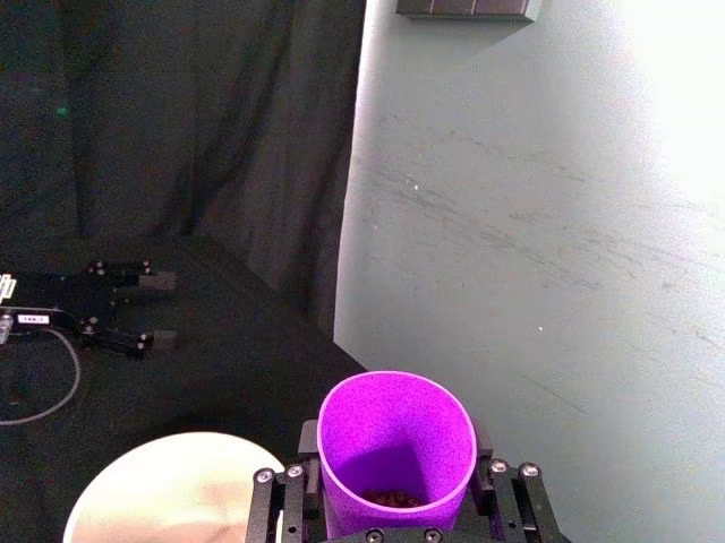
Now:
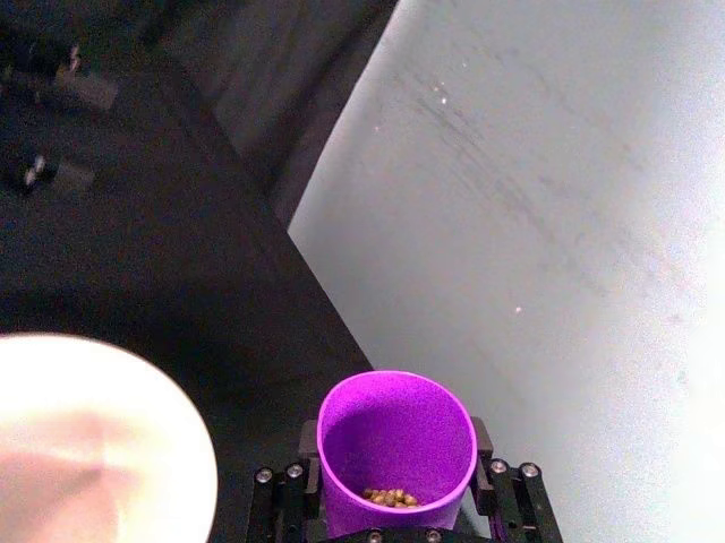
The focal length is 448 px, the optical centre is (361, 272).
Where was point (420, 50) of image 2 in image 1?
[385, 158]
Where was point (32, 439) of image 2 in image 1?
[181, 505]
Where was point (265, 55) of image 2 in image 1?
[272, 207]
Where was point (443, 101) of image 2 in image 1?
[416, 187]
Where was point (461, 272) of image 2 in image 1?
[484, 315]
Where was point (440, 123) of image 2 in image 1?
[420, 205]
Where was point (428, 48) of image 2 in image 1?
[390, 154]
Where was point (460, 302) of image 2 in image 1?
[493, 341]
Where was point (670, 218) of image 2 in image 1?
[620, 208]
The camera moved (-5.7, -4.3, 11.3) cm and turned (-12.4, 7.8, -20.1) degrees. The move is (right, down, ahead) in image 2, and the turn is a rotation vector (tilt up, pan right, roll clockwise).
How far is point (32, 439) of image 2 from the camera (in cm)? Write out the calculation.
Same point in image 1: (181, 505)
Lens distortion: small
With the camera's turn undone = (181, 505) rotated by (12.4, -7.8, 20.1) degrees = (68, 323)
Parallax in y = 323 - 439 = -116 px
Pixels from centre = 323 - 272 = 51 px
Depth = (focal length * move down - pixels from centre * move ahead) / parallax = (448 * (-4.3) - 51 * 11.3) / (-116) = (-1926.4 - 576.3) / (-116) = -2502.7 / (-116) = 21.6 cm
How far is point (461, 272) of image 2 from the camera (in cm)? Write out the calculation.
Same point in image 1: (484, 315)
Lens distortion: small
With the camera's turn undone = (484, 315) rotated by (12.4, -7.8, 20.1) degrees = (416, 248)
Parallax in x = 416 - 461 = -45 px
Pixels from centre = 416 - 361 = 55 px
Depth = (focal length * move right - pixels from centre * move ahead) / parallax = (448 * (-5.7) - 55 * 11.3) / (-45) = (-2553.6 - 621.5) / (-45) = -3175.1 / (-45) = 70.6 cm
